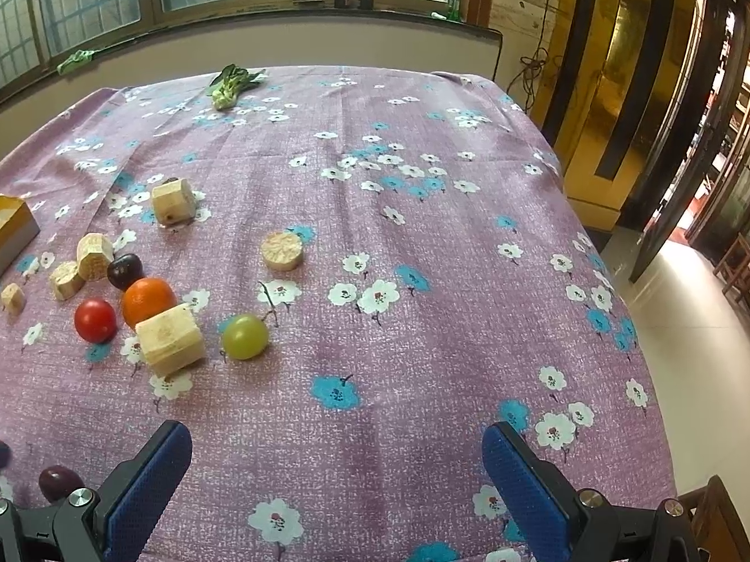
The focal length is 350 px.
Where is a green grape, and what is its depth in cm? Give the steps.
Pixel: (245, 337)
Endpoints: (241, 314), (248, 360)
Size in the image = sqrt((248 - 241)^2 + (360 - 314)^2) = 47 px
Physical size ≈ 2.6 cm
Depth = focal length * physical size / size in the image = 350 * 2.6 / 47 = 19.4 cm
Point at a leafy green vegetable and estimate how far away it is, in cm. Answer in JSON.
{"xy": [228, 86], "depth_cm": 44.3}
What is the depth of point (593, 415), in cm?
16.5
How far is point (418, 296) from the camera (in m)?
0.217
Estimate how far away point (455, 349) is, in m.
0.196
